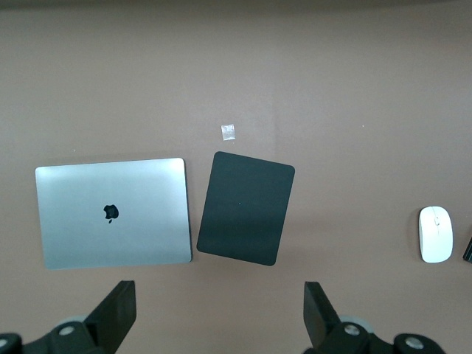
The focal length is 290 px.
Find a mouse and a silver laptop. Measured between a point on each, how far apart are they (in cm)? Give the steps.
Mouse: pixel (435, 220), depth ≈ 54.6 cm
Silver laptop: pixel (108, 214), depth ≈ 56.9 cm
Difference across the image ≈ 63.9 cm
Depth difference = 56.9 - 54.6 = 2.3 cm
Straight-line distance = √(difference across the image² + depth difference²) = √(63.9² + 2.3²) = 63.9 cm
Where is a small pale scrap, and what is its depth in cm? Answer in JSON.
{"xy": [226, 129], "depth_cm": 56.3}
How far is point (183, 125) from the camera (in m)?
0.56
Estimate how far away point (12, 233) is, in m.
0.59
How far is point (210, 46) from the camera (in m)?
0.55
